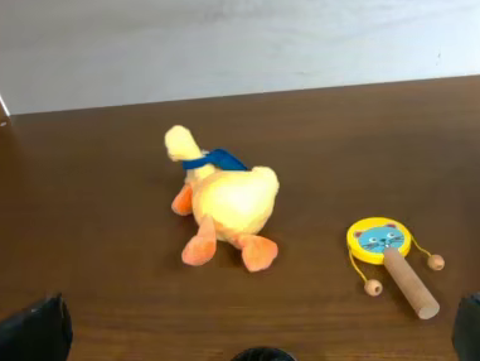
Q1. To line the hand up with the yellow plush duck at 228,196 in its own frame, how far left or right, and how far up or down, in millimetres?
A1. Left 30mm and down 93mm.

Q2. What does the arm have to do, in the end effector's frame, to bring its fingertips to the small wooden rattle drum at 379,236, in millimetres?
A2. Right 92mm, down 119mm and forward 202mm.

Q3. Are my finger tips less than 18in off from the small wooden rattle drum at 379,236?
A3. Yes.

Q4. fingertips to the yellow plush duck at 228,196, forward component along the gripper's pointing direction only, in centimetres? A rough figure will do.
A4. 22cm.

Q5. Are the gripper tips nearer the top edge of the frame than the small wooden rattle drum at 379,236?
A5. No.

